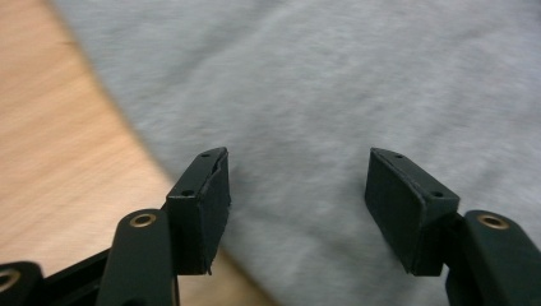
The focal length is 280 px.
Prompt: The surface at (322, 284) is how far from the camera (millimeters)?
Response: 94 millimeters

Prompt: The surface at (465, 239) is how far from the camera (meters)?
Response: 0.06 meters

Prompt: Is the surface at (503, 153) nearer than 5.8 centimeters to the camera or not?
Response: no

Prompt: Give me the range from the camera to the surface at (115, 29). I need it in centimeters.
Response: 15 centimeters

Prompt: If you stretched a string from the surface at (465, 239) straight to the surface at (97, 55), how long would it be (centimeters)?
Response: 17 centimeters

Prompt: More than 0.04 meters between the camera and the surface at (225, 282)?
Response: yes

